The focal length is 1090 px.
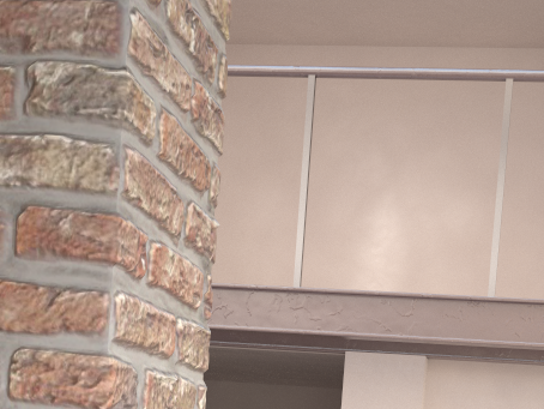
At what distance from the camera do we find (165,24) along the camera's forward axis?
1.44 meters

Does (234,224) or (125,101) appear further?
(234,224)

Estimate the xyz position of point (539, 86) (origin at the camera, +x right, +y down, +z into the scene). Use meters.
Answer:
(1.75, -0.74, 7.58)

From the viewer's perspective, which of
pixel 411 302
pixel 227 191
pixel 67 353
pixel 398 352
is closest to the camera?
pixel 67 353

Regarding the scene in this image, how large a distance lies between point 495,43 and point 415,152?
33.0 inches

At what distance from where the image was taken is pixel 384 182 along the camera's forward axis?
766 cm

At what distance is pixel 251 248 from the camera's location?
775 centimetres

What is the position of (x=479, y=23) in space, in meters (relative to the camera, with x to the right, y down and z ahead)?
(1.30, -1.08, 7.36)

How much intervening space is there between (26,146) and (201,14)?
1.28 ft

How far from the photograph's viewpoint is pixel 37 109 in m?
1.31

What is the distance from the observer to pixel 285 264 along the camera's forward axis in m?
7.67

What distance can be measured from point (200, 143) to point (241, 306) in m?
3.49

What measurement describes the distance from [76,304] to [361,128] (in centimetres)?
661

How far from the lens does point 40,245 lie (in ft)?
4.17

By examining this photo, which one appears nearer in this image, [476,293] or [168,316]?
[168,316]

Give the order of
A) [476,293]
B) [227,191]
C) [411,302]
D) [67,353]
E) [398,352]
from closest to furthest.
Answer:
[67,353] < [411,302] < [398,352] < [476,293] < [227,191]

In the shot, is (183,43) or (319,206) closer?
(183,43)

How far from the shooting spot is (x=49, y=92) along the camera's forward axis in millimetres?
1308

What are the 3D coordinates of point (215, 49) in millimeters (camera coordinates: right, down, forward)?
(-76, -200, 1633)

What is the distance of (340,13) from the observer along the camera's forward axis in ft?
24.4

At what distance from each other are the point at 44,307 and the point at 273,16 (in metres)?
6.46

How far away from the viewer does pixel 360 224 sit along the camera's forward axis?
7624 millimetres

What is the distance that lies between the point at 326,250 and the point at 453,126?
1154mm
